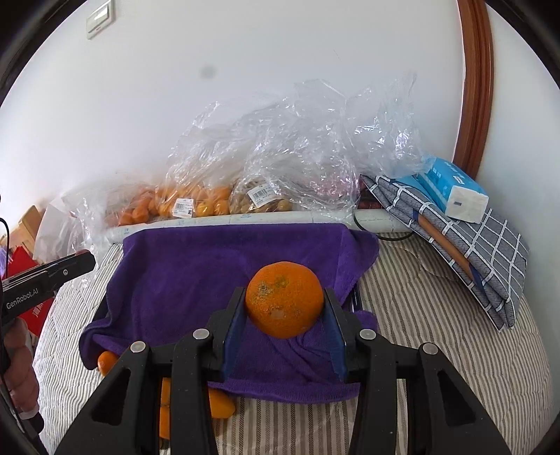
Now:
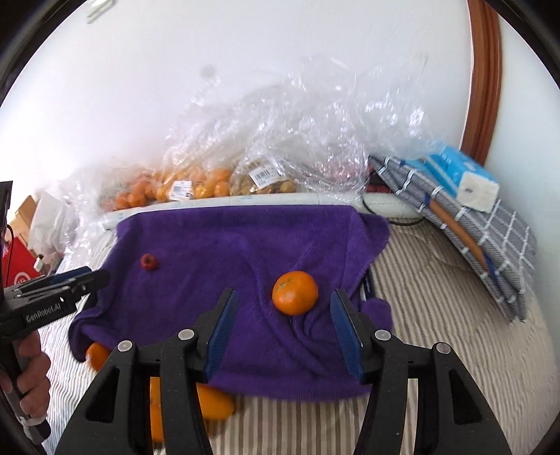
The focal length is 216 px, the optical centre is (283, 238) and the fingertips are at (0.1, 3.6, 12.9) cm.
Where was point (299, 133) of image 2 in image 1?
[295, 153]
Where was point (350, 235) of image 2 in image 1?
[341, 250]
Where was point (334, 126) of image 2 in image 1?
[327, 147]
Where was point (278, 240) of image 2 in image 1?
[275, 256]
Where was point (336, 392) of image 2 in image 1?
[326, 395]
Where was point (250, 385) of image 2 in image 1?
[250, 388]
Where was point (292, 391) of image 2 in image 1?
[287, 394]
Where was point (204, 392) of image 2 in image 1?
[212, 392]
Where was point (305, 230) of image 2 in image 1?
[300, 246]
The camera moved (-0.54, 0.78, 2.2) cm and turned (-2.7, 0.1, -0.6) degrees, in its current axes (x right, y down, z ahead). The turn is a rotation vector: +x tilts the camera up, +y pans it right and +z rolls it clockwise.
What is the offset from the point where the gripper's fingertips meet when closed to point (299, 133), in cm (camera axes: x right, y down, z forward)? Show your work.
In image 1: (295, 153)
Lens distortion: small
With the camera's turn undone = (295, 153) rotated by (2.7, -0.1, 0.6) degrees = (296, 141)
Parallax in y = 141 − 133 = 8 px, too small to triangulate
Depth ≈ 30.8 cm
Right of the camera ≈ 2.5 cm
Down from the camera ≈ -16.4 cm
Offset = (right, down, depth) − fingertips = (2.5, -16.4, 30.8) − (0.1, 3.6, 12.9) = (2.4, -20.0, 17.9) cm
Between the fingers? no
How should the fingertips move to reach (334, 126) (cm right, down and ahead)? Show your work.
In image 1: (327, 147)
Lens distortion: too large to triangulate
Depth ≈ 25.8 cm
Right of the camera ≈ 6.8 cm
Down from the camera ≈ -15.0 cm
Offset = (right, down, depth) − fingertips = (6.8, -15.0, 25.8) − (0.1, 3.6, 12.9) = (6.7, -18.6, 12.9) cm
Between the fingers? no
